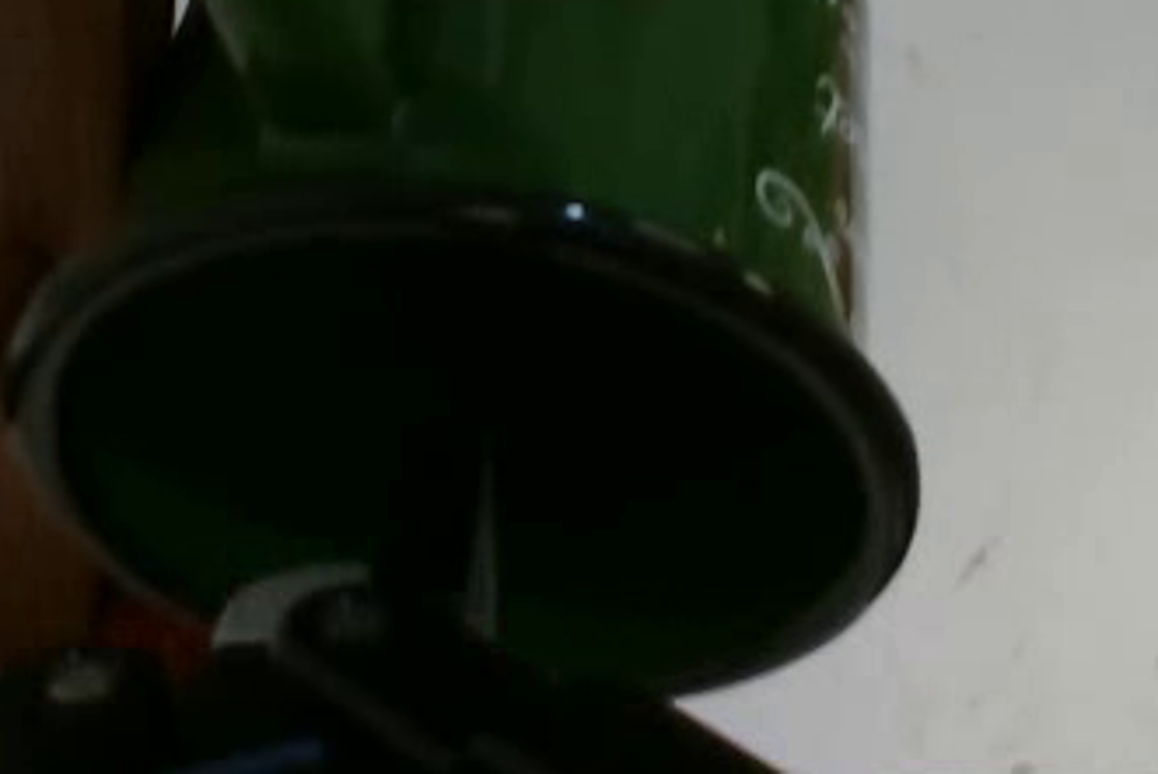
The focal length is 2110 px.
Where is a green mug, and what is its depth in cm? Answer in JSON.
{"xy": [505, 141], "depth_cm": 18.7}
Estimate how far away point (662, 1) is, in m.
0.204
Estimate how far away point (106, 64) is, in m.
0.205
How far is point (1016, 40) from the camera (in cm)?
54.9
